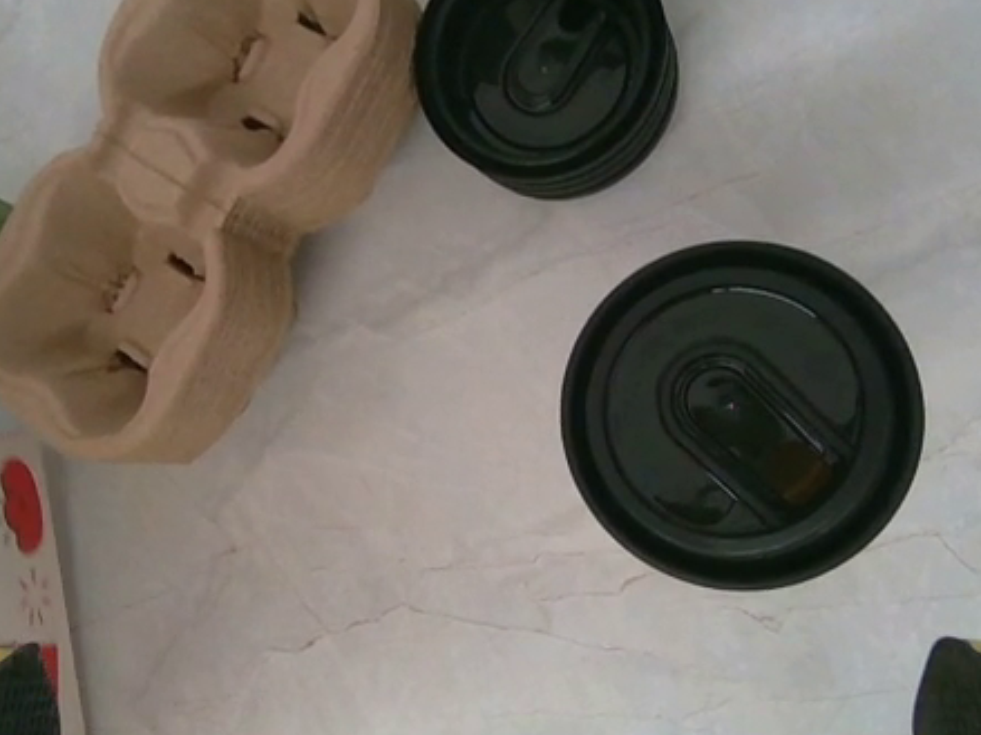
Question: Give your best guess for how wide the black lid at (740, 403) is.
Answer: Roughly 8.7 cm

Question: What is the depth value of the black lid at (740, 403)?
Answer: Roughly 21.3 cm

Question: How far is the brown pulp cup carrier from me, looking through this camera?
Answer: Roughly 36.0 cm

